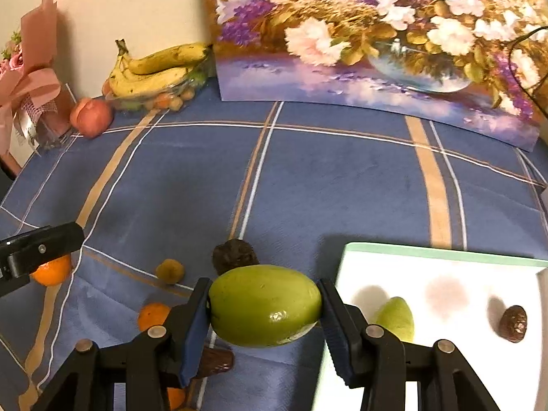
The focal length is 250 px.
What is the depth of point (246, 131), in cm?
32.7
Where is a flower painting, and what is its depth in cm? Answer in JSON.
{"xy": [399, 24], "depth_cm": 22.4}
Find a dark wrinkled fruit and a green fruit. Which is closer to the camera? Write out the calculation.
Dark wrinkled fruit: pixel (235, 252), depth ≈ 20.9 cm
Green fruit: pixel (260, 305), depth ≈ 9.5 cm
Compare the depths: 9.5 < 20.9
Answer: green fruit
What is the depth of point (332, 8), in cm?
23.6
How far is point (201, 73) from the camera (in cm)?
38.6
